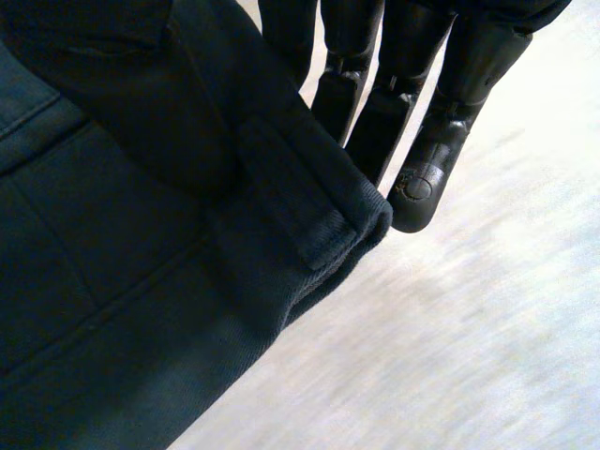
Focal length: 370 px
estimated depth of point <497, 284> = 55 cm
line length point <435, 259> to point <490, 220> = 11 cm
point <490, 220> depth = 57 cm
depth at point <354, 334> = 52 cm
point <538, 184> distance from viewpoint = 58 cm
